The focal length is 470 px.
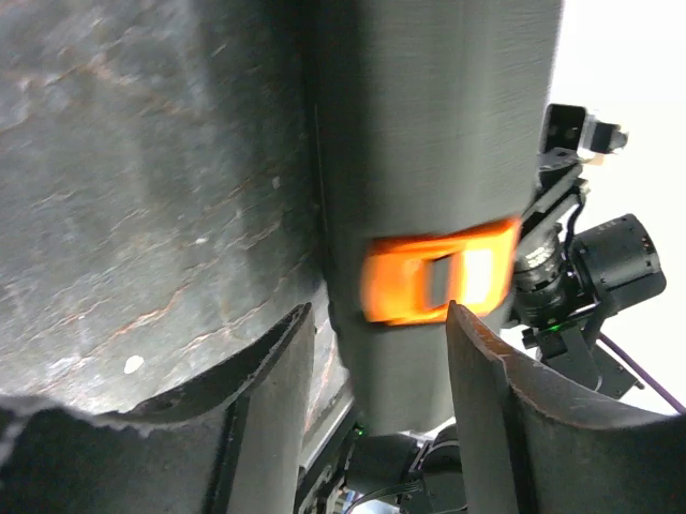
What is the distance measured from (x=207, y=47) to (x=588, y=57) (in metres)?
0.489

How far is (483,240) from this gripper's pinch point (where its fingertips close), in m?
0.076

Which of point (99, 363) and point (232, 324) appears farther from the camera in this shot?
point (232, 324)

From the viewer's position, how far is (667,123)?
1.623 ft

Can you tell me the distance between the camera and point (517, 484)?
68 millimetres

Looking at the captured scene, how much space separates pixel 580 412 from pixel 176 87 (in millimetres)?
166

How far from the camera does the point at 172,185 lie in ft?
0.593

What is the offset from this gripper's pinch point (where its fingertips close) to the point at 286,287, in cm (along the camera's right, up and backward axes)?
(-4.5, 0.1, -13.4)

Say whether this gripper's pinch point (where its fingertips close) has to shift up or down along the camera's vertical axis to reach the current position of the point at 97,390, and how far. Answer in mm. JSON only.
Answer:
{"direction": "down", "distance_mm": 27}

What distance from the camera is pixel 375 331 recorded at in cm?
22.3

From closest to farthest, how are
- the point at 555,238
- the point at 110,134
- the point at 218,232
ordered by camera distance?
the point at 110,134 < the point at 218,232 < the point at 555,238

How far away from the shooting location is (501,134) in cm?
17.9

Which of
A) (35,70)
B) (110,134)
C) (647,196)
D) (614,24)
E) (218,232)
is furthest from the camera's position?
(647,196)

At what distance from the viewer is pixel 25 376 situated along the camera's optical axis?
0.144 metres

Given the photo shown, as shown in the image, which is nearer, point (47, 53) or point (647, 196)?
point (47, 53)

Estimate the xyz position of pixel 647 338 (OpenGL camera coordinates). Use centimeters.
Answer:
(40.6, -10.9, -57.8)

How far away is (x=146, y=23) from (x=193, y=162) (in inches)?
2.00

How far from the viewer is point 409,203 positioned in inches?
7.37

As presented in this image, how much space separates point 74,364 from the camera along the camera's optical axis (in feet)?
0.522

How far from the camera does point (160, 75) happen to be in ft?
0.543

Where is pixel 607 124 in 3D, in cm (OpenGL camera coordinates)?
(19.8, 10.0, -33.0)

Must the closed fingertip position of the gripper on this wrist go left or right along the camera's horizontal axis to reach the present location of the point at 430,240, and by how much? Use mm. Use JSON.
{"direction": "right", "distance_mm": 25}

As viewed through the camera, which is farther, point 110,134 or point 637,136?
point 637,136

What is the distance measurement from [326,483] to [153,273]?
0.948ft

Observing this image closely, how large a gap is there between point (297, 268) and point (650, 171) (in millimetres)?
464

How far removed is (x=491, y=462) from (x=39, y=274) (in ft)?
0.436

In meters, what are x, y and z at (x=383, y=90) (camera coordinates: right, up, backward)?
(0.015, 0.060, -0.166)
